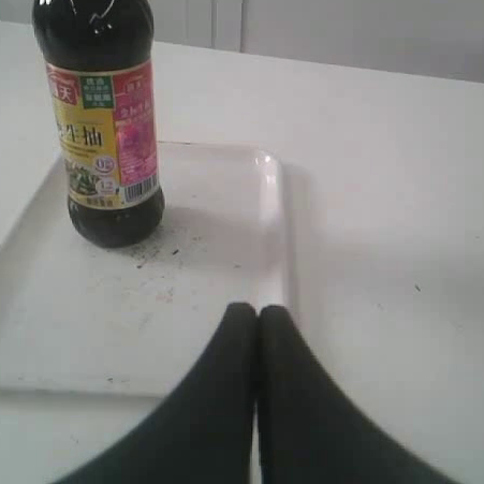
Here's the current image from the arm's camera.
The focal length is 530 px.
**How do I reposition the tool tip sideways and up or down so it's aimed at the bottle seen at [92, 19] (cm)?**
8.6 cm to the left and 6.4 cm up

**Quick check: fingertips to the bottle, along the approach axis, how far (cm)?**
20.3 cm

